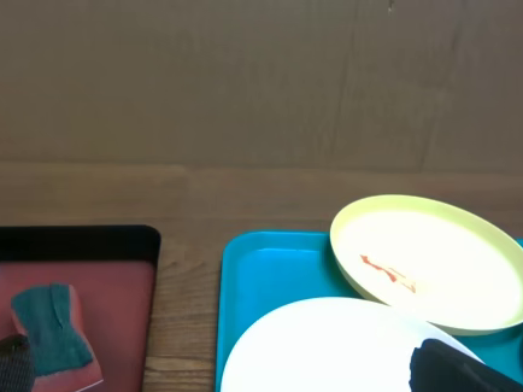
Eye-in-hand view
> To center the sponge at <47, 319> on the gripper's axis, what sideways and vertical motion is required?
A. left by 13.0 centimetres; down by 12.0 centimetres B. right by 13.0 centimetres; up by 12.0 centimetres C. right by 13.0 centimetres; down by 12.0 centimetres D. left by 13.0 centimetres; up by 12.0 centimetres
A
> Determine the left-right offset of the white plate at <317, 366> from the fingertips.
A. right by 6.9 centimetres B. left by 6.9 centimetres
A
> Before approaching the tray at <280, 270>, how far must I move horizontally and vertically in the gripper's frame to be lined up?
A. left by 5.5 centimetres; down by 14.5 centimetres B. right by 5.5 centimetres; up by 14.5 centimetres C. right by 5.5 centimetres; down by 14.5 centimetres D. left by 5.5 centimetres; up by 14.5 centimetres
C
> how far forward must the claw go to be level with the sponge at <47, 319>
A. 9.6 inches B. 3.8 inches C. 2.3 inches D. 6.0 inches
D
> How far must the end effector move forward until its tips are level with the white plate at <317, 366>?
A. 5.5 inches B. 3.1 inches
A
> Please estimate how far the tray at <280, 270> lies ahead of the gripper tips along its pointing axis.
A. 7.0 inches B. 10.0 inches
B
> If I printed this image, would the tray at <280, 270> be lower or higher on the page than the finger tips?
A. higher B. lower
A
